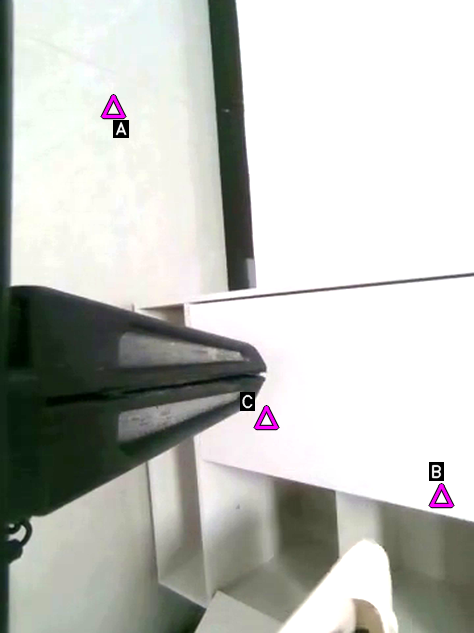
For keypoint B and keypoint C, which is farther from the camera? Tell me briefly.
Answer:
Keypoint C is the more distant one.
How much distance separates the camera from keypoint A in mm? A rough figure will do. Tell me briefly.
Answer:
Maybe 810 mm.
